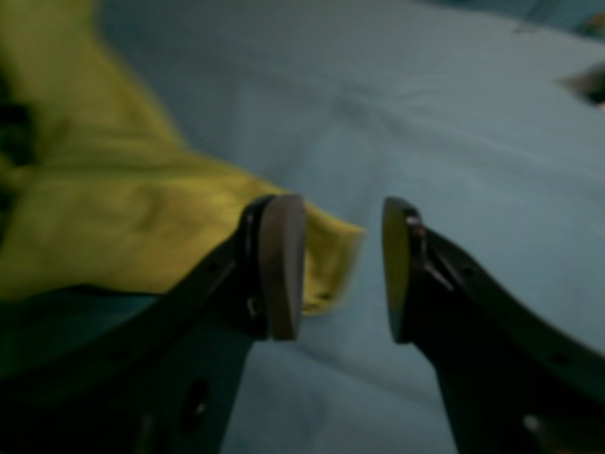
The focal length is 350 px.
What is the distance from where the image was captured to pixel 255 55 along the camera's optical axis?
0.332m

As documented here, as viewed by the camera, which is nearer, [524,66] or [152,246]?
[152,246]

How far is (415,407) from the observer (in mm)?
221

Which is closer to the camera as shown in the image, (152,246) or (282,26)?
(152,246)

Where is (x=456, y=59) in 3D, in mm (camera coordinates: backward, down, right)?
(-324, -165, 152)

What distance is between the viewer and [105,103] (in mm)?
288

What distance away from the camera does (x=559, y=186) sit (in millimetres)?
270

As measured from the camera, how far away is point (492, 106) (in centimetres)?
30.2

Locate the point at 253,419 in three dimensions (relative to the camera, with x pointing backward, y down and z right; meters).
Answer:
(-0.227, 0.124, -0.031)

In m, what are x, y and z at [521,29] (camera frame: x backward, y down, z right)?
(-0.336, -0.207, 0.229)

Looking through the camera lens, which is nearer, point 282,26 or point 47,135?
point 47,135

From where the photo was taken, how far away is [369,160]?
28.7 cm

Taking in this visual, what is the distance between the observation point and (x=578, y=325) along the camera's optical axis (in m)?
0.230

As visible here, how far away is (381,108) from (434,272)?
0.852ft

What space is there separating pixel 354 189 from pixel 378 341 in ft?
0.390

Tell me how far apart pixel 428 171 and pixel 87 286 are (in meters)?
0.272

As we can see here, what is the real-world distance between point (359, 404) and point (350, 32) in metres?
0.331

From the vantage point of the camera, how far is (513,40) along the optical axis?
0.332m

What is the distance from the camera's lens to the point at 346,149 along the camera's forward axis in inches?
11.50

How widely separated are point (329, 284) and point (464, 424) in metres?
0.182

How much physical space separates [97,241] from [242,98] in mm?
165
